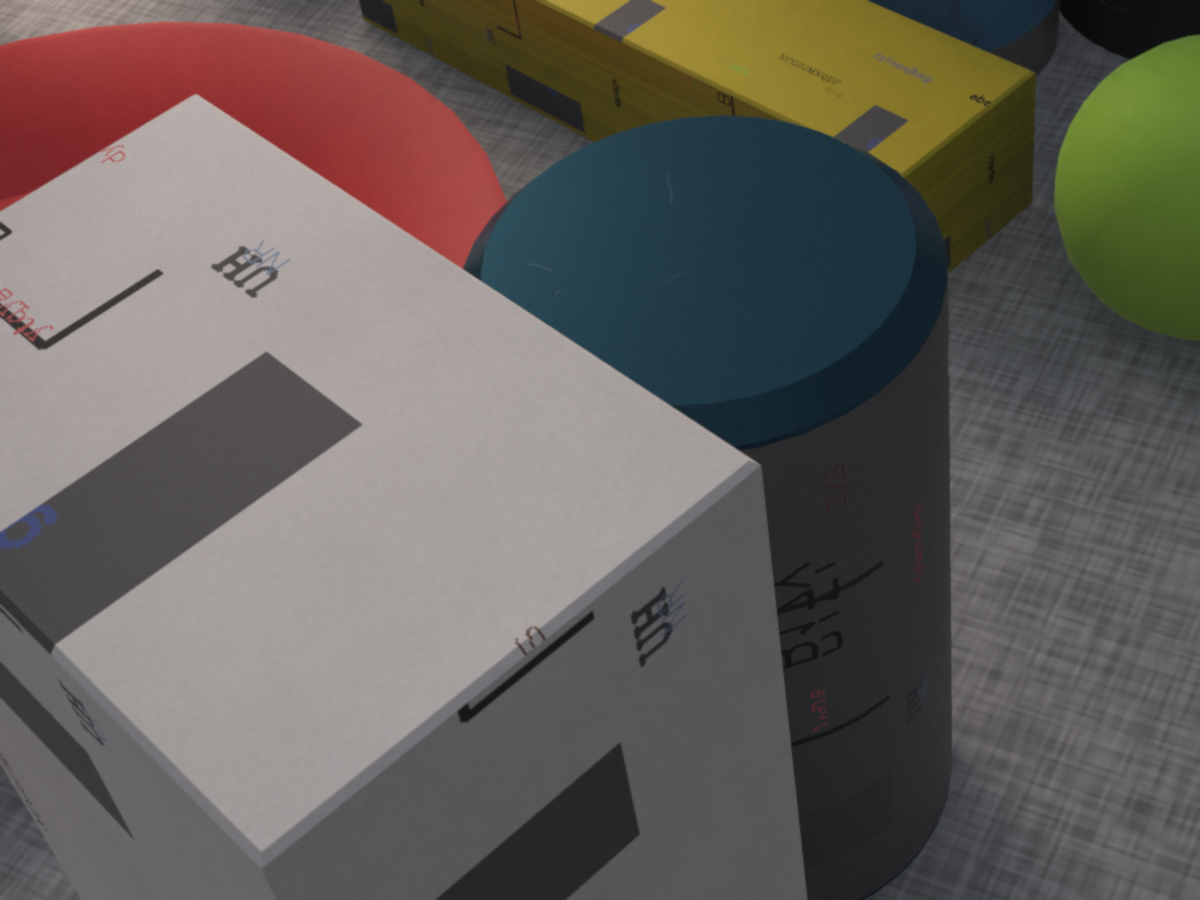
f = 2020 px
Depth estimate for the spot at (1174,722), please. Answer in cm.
35.2 cm.
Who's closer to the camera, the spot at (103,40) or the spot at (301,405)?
The spot at (301,405).
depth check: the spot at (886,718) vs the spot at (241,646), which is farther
The spot at (886,718).
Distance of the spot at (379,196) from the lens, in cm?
46.5 cm.
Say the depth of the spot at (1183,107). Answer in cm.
38.0 cm.
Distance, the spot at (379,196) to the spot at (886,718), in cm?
21.2 cm.
